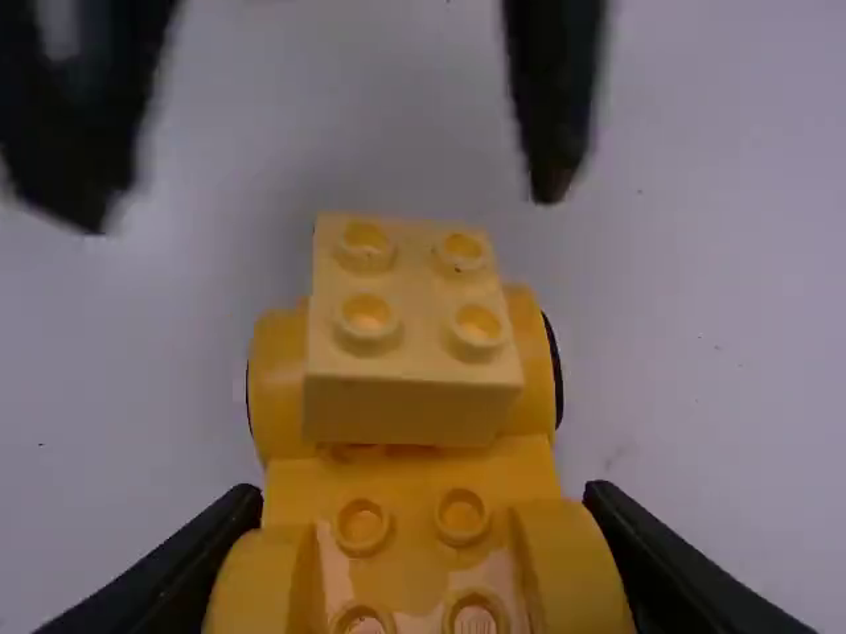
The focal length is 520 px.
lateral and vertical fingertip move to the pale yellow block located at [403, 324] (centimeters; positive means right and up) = +0, +4
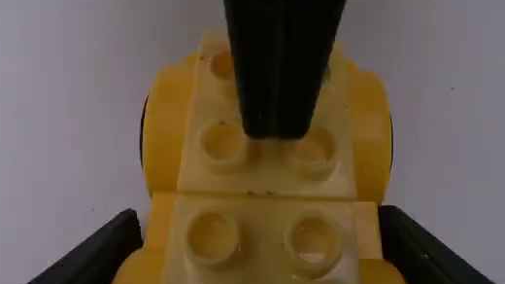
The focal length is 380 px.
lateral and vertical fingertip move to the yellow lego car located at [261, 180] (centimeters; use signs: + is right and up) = +0, +3
